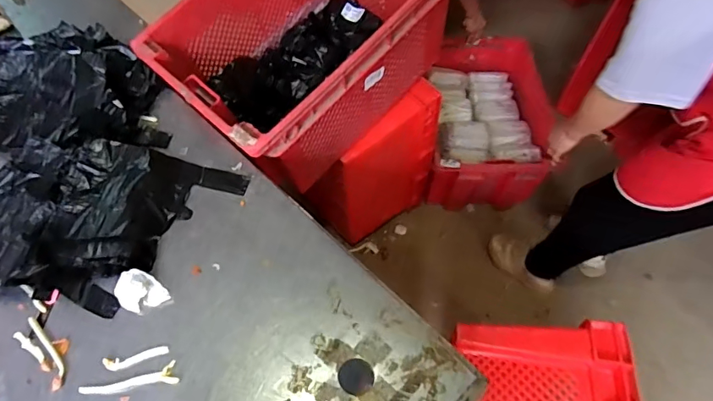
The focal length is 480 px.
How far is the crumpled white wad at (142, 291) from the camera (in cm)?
73.7
